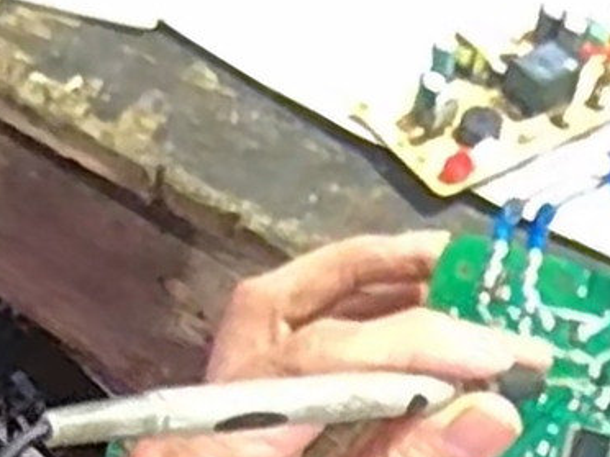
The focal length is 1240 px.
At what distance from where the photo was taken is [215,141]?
0.398m

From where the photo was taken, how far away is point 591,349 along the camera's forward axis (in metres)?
0.322

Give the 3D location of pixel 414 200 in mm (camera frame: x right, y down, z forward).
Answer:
(33, -9, 384)

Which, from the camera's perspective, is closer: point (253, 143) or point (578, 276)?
point (578, 276)

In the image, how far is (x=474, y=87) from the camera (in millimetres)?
405

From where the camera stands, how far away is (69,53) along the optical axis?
0.428 m

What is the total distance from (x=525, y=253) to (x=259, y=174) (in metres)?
0.093

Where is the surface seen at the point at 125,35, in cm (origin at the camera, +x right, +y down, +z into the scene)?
(-6.3, -6.8, 43.3)

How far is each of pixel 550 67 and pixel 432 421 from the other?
0.152m

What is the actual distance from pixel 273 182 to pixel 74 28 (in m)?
0.104

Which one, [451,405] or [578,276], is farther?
[578,276]

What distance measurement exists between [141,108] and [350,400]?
0.567ft

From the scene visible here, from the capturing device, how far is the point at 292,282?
331 millimetres

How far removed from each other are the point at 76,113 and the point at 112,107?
0.012 metres

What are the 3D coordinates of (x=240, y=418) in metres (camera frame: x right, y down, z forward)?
(-0.013, 0.039, 0.253)

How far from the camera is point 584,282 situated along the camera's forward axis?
0.328 meters

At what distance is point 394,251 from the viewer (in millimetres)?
332

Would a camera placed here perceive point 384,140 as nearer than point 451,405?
No

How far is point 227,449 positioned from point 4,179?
260mm

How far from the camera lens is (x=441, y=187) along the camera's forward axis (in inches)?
14.92

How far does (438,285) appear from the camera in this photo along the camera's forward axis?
0.330m

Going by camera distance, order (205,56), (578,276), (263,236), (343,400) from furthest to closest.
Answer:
(205,56) > (263,236) > (578,276) > (343,400)

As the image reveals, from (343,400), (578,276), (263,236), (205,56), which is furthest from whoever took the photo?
(205,56)
